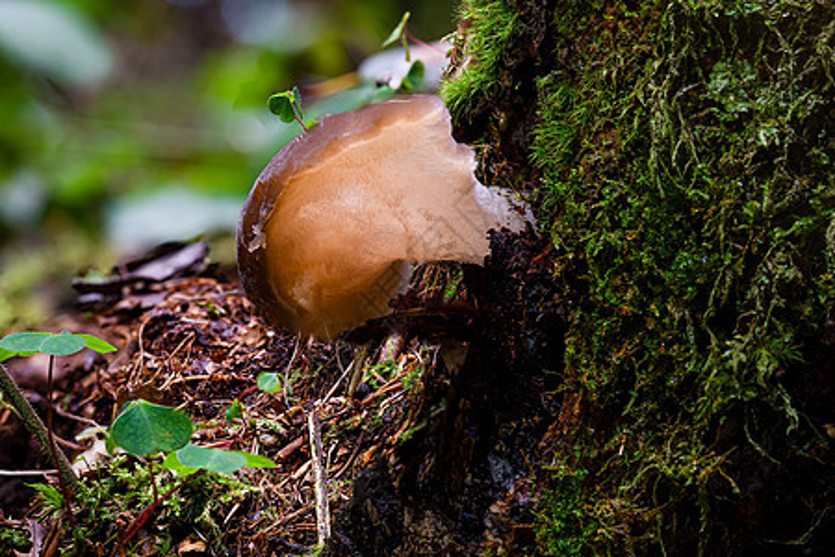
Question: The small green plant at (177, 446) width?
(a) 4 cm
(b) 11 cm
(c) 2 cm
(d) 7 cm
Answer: (a)

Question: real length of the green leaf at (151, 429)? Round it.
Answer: 2 cm

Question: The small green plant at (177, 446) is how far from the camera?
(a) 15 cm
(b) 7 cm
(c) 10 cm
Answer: (a)

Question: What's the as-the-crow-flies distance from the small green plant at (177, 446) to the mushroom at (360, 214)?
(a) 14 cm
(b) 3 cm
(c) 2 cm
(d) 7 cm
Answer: (d)

